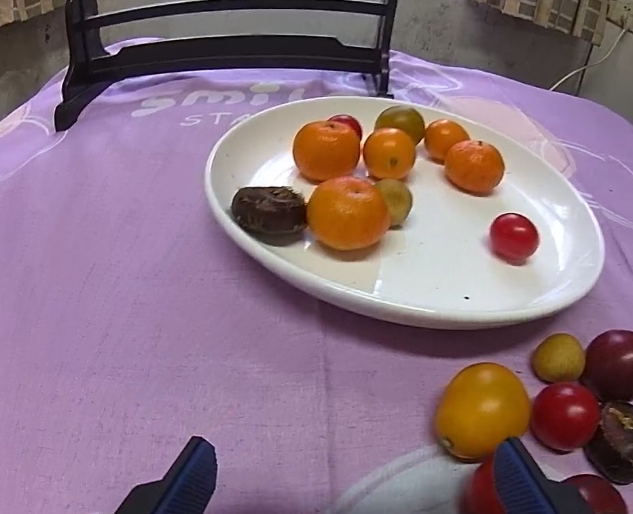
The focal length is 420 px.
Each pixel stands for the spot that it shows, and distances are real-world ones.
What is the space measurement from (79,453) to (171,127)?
0.922ft

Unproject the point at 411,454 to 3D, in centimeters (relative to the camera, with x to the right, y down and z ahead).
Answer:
(3.8, 7.9, 15.1)

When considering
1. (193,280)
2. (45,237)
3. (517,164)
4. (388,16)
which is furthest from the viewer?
(388,16)

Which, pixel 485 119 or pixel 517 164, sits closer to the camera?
pixel 517 164

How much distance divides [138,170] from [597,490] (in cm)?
33.7

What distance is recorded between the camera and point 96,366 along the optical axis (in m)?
0.173

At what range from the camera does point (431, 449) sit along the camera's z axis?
152 millimetres

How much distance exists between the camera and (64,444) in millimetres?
143

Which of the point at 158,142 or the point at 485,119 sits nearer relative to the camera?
the point at 158,142

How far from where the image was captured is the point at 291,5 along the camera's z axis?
381mm

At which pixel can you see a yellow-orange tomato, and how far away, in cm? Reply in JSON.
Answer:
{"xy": [483, 409], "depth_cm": 13.7}

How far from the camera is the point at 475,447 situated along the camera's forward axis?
5.27 inches

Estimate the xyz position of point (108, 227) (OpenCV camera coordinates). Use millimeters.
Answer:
(-134, -24, 248)

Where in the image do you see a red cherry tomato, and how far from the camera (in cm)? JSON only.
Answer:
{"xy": [513, 236], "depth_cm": 22.3}

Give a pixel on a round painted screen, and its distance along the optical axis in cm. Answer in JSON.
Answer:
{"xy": [231, 51], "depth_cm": 42.1}

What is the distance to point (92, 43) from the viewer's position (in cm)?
40.2

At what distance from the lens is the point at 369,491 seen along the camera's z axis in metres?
0.139

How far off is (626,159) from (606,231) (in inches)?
7.92

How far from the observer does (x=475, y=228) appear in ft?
0.850

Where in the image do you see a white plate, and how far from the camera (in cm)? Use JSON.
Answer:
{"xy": [428, 289], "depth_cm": 21.1}

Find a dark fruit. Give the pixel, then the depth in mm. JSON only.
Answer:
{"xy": [269, 216], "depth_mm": 209}

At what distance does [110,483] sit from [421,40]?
1111mm
